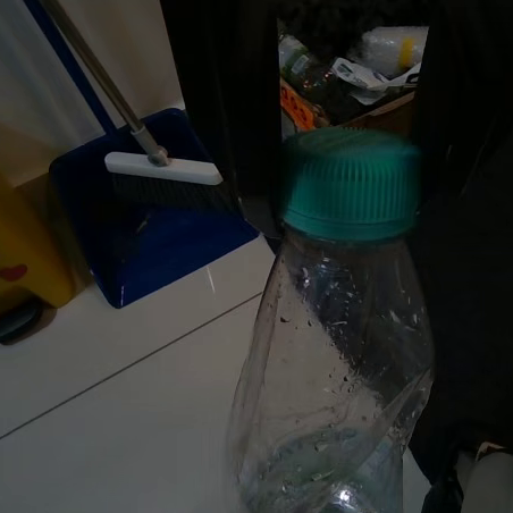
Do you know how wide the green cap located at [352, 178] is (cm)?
I'd estimate 2.6 centimetres.
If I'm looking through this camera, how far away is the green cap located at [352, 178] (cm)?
7.9 centimetres or so.
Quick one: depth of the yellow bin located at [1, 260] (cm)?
Estimated at 59.0 centimetres.
